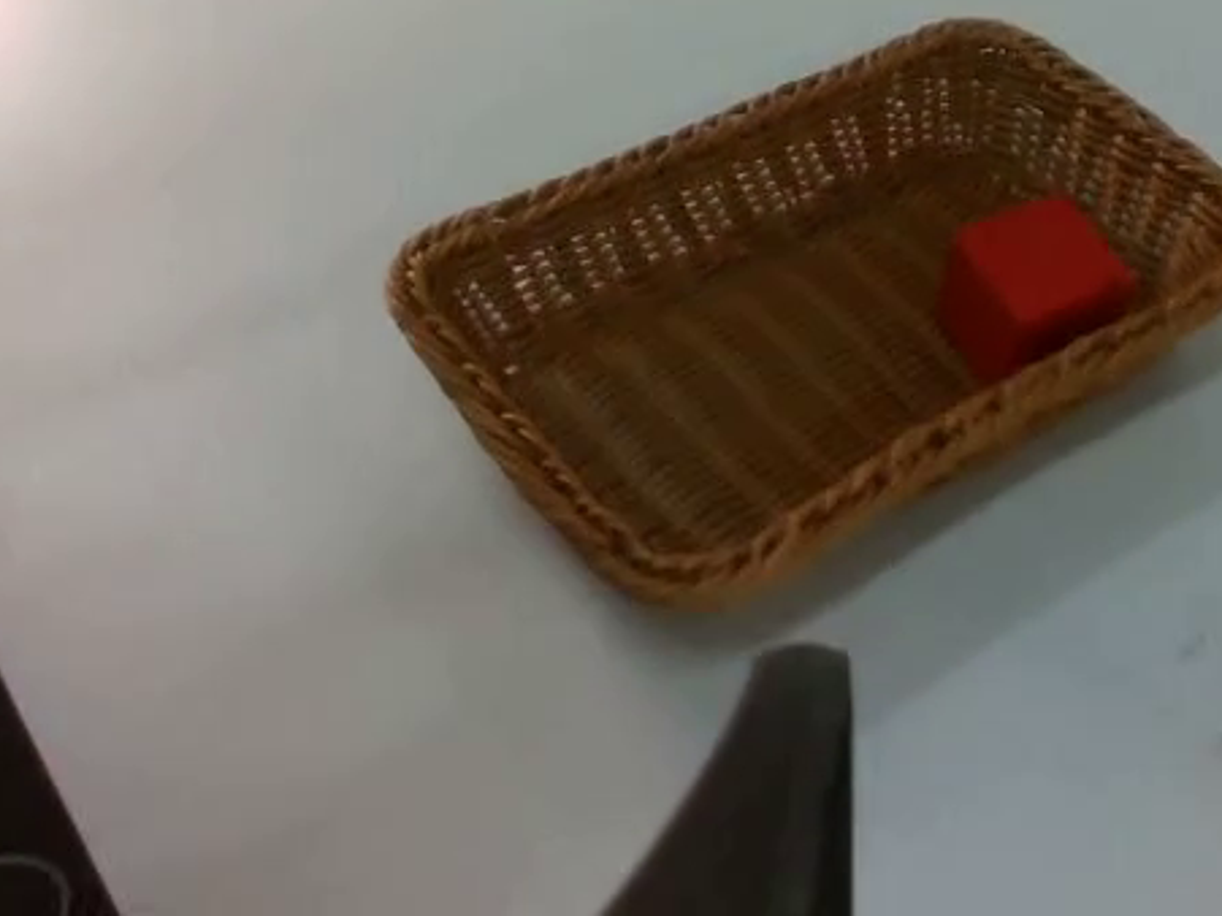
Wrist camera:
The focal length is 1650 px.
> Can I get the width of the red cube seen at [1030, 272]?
approximately 2.7 in
